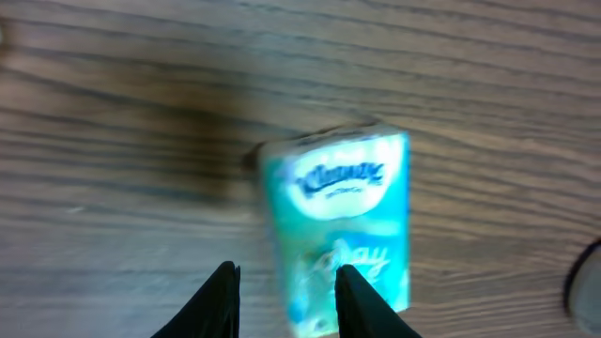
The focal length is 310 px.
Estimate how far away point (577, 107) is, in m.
0.155
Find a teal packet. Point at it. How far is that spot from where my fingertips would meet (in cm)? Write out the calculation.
Where the fingertips would meet: at (297, 279), depth ≈ 9.5 cm
Teal packet: at (334, 173), depth ≈ 9.8 cm
Forward = object depth − fingertip depth = 9.8 − 9.5 = 0.3 cm
Right of the fingertips ≈ 1.2 cm
Down from the fingertips ≈ -3.3 cm
Total distance = √(forward² + right² + down²) = √(0.3² + 1.2² + (-3.3)²) = 3.5 cm
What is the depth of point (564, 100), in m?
0.152
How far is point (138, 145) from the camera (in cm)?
10.8
